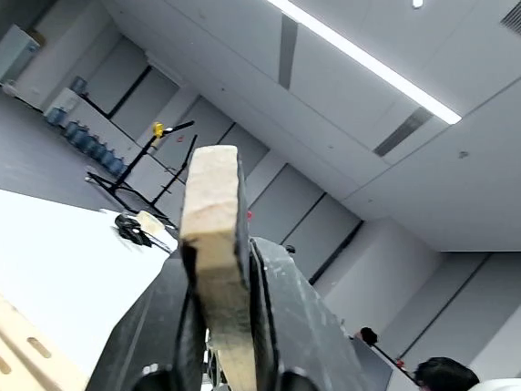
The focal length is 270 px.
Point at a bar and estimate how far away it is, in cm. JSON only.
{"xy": [219, 264], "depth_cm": 6.2}
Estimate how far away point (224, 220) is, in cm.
6.0
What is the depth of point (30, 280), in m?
0.40
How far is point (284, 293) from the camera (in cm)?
6.3
